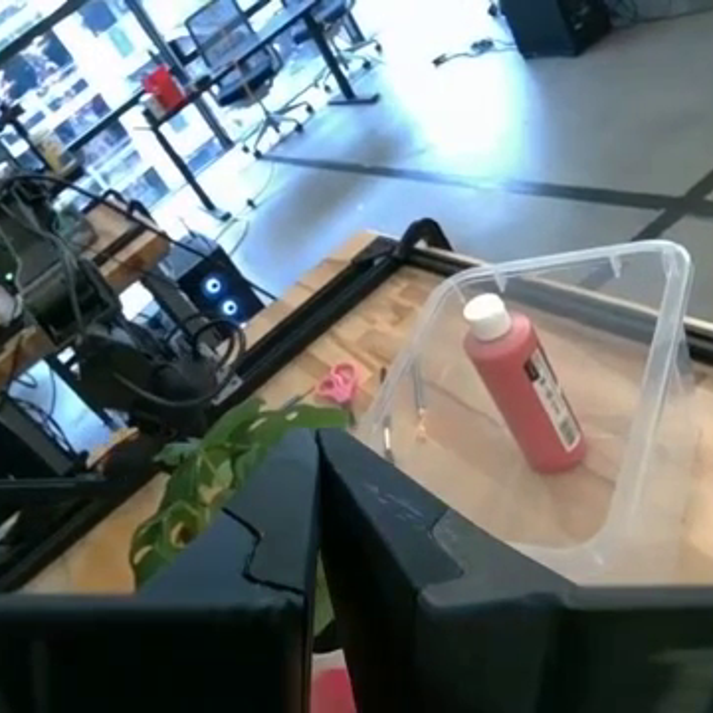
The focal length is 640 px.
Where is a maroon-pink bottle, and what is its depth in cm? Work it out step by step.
Position in the image: (502, 343)
Endpoints: (493, 397), (552, 368)
Span in the image = √((552 − 493)² + (397 − 368)²) = 66 px
Real span ≈ 4.7 cm
Depth = focal length × real span / span in the image = 640 × 4.7 / 66 = 45.6 cm
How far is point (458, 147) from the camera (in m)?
3.28
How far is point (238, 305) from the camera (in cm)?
272.4
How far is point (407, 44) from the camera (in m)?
4.76
